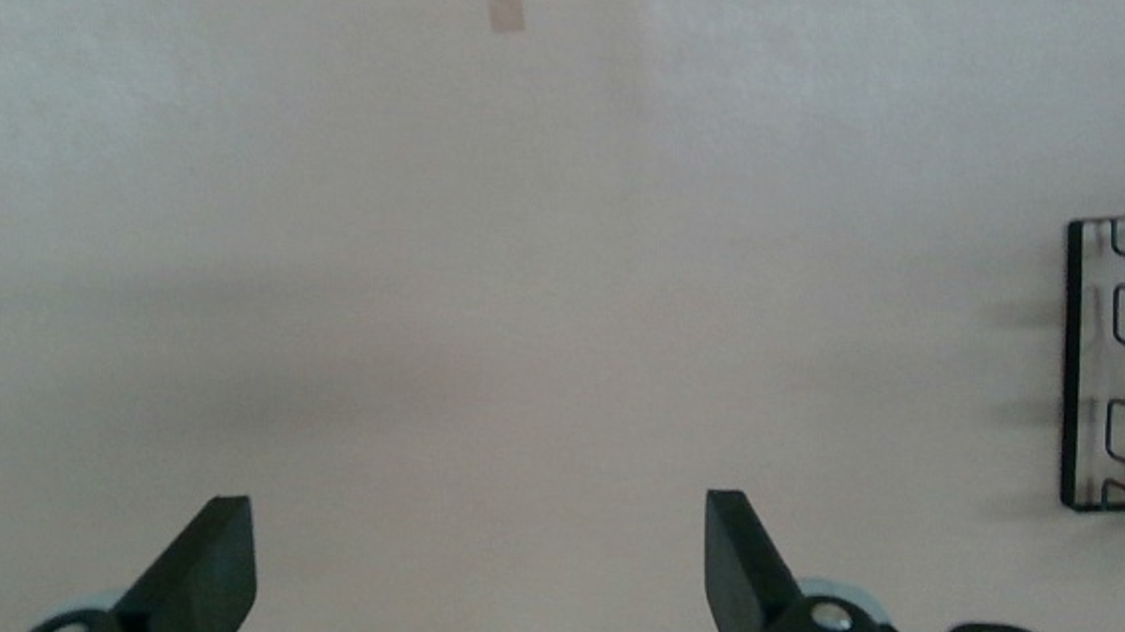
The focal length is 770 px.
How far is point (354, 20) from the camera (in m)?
0.534
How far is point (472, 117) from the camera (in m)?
0.543
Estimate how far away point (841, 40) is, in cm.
54.3
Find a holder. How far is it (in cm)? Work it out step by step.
Position in the image: (1108, 368)
Edge pixels: (1107, 218), (1107, 512)
Span in pixels = 512 - 218 = 294 px
True span ≈ 22.6 cm
Depth = focal length * true span / span in pixels = 770 * 22.6 / 294 = 59.2 cm
